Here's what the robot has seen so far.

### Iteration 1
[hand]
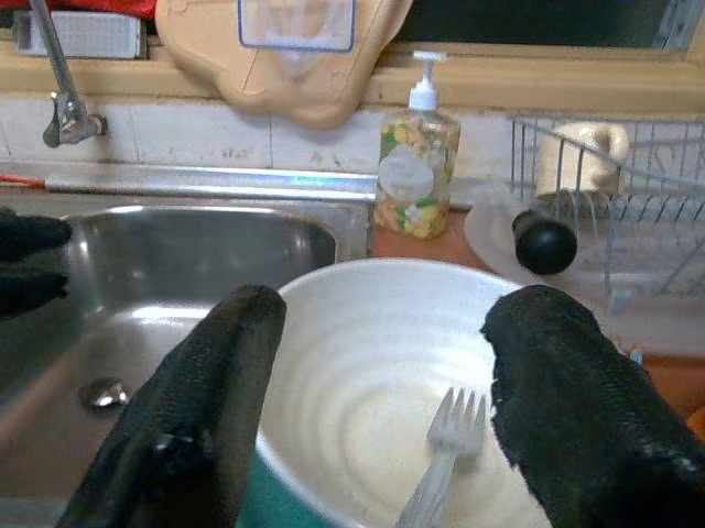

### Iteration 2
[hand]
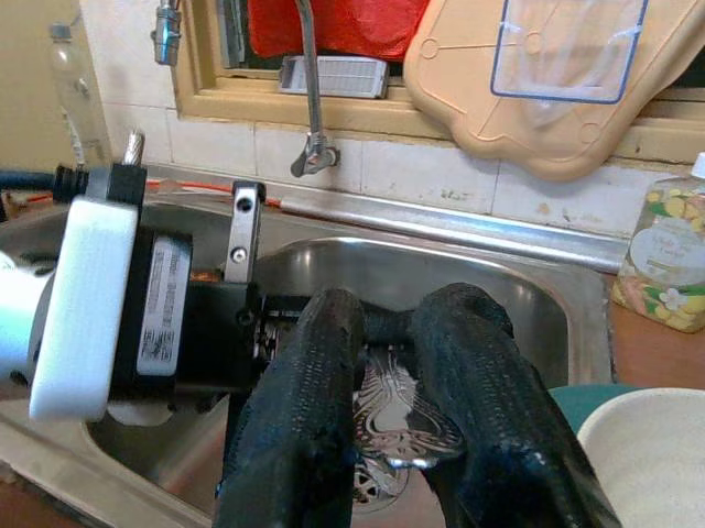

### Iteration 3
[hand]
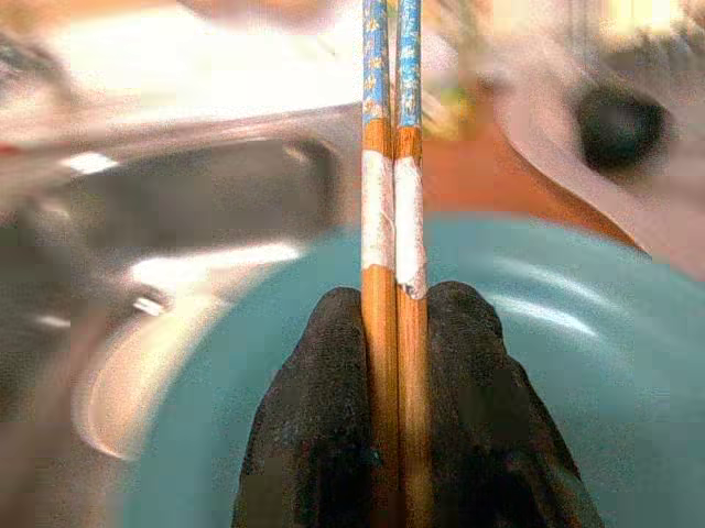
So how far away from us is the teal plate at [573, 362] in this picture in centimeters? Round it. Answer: Its depth is about 18 cm.
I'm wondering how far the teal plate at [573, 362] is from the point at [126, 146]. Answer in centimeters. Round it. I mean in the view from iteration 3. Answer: I get 48 cm.
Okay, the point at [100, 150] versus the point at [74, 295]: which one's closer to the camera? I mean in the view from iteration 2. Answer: The point at [74, 295] is closer.
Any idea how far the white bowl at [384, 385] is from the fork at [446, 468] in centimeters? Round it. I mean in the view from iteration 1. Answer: They're about 5 cm apart.
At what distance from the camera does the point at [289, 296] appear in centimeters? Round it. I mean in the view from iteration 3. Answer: 20 cm, roughly.
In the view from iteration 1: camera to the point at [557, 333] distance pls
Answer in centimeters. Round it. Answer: The point at [557, 333] sits about 8 cm away.
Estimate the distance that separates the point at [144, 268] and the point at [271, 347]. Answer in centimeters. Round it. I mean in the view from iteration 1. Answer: Roughly 51 cm.
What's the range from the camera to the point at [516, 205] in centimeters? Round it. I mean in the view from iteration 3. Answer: Its depth is about 29 cm.
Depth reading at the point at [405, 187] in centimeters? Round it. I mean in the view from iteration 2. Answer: It's 60 cm away.
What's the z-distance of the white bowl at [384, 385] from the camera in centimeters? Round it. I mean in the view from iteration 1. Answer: It's about 23 cm away.
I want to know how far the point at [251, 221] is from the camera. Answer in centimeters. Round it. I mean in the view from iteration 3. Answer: About 48 cm from the camera.
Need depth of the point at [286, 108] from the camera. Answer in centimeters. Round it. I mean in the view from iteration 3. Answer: 46 cm.
